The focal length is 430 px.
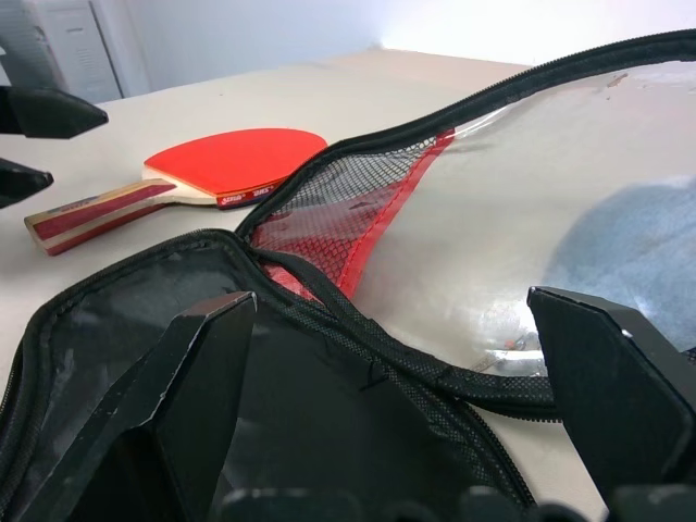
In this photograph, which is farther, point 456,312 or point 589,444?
point 456,312

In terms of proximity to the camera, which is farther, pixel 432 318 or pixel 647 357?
pixel 432 318

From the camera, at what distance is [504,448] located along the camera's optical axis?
0.146 metres

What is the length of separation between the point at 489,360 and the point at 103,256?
24.1 centimetres

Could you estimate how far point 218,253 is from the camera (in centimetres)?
24.6

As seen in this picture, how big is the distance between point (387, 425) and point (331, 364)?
0.036 meters

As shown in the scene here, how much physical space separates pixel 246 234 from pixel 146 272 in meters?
0.065

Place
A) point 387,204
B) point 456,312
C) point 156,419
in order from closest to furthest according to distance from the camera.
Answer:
point 156,419
point 456,312
point 387,204

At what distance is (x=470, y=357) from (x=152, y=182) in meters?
0.274

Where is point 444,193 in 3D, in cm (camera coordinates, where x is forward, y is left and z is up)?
(21.4, -5.0, 3.4)

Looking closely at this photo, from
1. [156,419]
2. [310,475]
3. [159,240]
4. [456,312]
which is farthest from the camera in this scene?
[159,240]

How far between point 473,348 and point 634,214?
0.248ft

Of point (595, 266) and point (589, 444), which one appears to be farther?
point (595, 266)

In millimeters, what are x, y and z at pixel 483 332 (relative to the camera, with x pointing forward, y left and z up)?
(168, -55, -28)

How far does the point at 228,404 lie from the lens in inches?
3.20

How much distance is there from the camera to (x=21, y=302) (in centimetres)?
23.5

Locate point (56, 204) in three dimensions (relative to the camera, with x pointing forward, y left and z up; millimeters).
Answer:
(343, 233, 46)

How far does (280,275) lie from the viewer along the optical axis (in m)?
0.220

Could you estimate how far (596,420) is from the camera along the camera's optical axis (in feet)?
0.246

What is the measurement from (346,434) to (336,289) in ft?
0.214

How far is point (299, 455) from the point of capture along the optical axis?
14.9 cm

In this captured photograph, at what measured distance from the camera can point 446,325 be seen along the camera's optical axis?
0.175m

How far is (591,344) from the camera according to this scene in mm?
77
